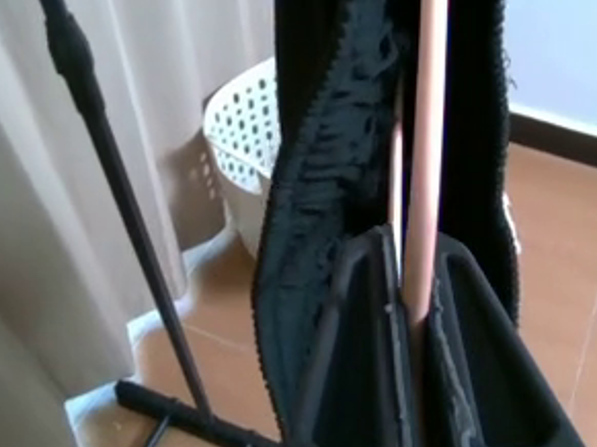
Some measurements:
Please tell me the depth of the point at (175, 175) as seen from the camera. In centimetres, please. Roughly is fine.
129 centimetres.
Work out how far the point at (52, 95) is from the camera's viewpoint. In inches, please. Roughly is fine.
38 inches.
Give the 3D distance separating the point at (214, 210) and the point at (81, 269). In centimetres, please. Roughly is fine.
46 centimetres.
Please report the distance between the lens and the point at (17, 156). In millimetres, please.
840 millimetres.
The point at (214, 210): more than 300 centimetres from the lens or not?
No.
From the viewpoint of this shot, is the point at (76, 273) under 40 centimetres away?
No.
